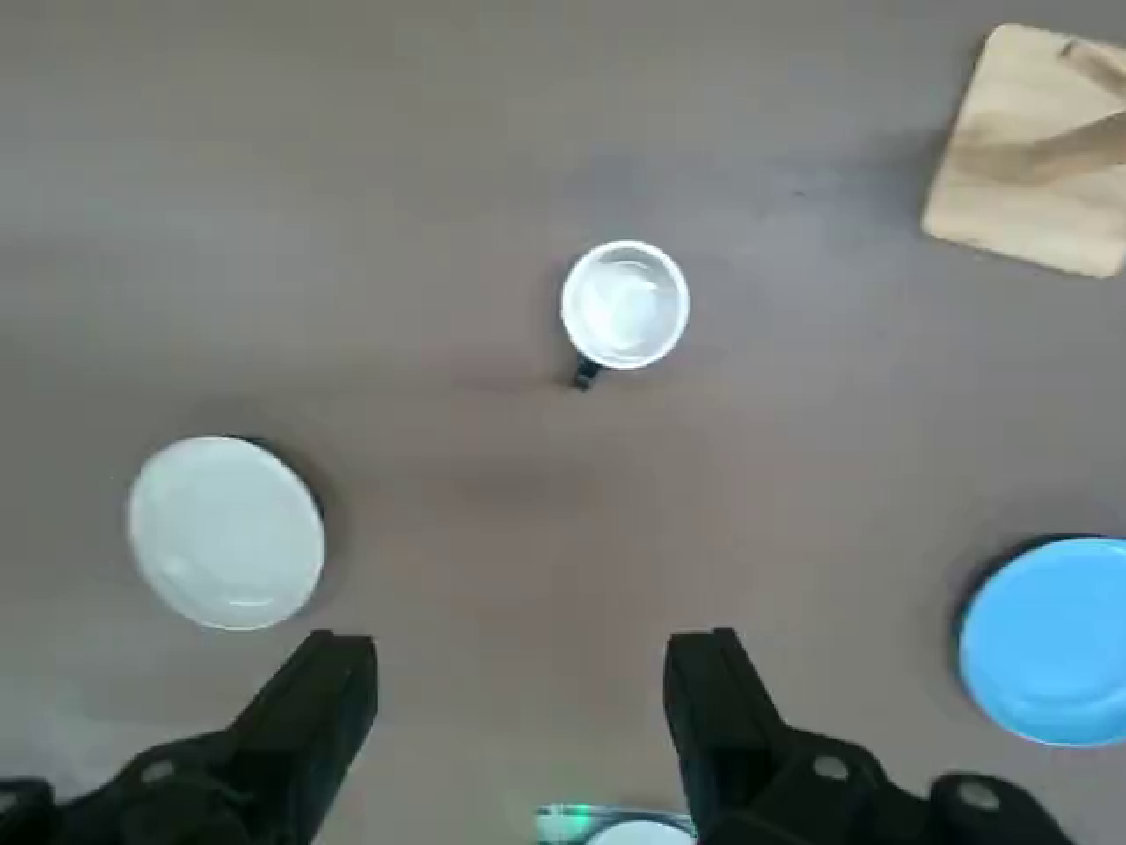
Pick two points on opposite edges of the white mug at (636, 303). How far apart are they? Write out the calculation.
True size ≈ 10.1 cm
Edge pixels: (561, 323), (688, 291)
Apparent size = √((688 - 561)² + (323 - 291)²) = 131 px
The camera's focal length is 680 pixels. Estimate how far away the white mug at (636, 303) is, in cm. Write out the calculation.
Distance = focal length · true size / apparent size = 680 · 10.1 / 131 = 52.4 cm
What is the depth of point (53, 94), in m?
0.612
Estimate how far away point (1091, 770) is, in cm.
63.1
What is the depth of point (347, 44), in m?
0.577
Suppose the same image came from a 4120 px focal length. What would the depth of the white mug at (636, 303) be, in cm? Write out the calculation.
Distance = focal length · true size / apparent size = 4120 · 10.1 / 131 = 317.6 cm
